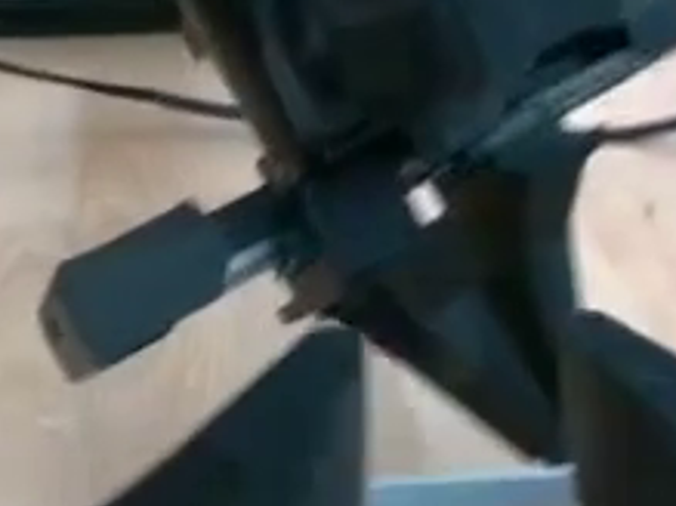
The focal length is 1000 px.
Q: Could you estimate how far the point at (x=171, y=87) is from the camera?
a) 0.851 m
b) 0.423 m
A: b
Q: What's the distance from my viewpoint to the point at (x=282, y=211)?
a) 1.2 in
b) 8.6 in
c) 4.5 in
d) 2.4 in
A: b
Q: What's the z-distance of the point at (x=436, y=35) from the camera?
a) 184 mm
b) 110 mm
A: a
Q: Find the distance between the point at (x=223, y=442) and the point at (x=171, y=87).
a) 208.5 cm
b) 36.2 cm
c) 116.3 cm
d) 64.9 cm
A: b
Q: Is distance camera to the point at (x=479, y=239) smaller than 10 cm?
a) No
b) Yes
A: a
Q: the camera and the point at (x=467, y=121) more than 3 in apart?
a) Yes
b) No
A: a
